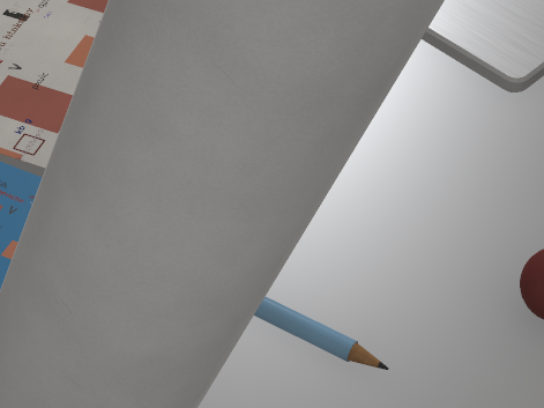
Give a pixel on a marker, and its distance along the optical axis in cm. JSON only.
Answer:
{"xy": [315, 333], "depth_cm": 76.9}

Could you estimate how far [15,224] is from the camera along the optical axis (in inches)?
31.72

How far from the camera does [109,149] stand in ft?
1.108

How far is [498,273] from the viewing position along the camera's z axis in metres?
0.816

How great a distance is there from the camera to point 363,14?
29.1cm

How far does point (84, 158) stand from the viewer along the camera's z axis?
34.6 cm

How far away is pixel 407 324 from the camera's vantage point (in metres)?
0.790

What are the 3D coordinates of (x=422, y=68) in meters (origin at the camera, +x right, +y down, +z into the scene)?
(0.093, -0.084, 0.928)

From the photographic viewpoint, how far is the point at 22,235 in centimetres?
39.2

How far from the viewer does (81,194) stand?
353mm
